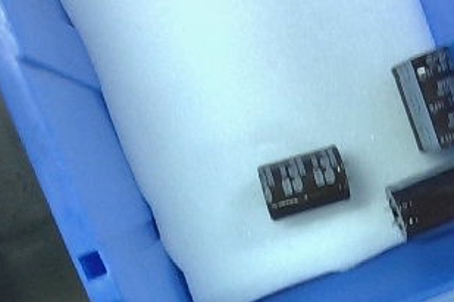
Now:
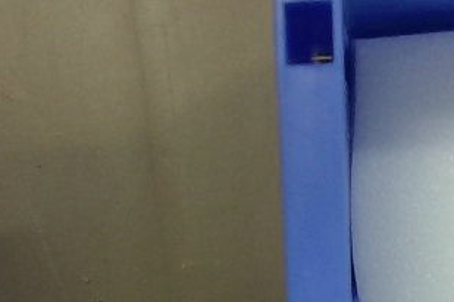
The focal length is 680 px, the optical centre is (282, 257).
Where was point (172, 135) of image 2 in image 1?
out of view
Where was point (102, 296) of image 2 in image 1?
out of view
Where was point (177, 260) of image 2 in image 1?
out of view
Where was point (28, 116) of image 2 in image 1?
out of view
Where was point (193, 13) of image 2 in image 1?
out of view
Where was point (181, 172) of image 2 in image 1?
out of view
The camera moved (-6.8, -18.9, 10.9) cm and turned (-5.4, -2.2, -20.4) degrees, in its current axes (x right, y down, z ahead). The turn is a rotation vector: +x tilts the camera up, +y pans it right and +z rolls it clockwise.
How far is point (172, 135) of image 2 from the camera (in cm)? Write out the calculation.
Match in image 1: out of view, so can't triangulate
Depth by eye ≈ 25.4 cm
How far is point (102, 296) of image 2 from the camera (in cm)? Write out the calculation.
Match in image 1: out of view, so can't triangulate
Depth by eye ≈ 27.0 cm
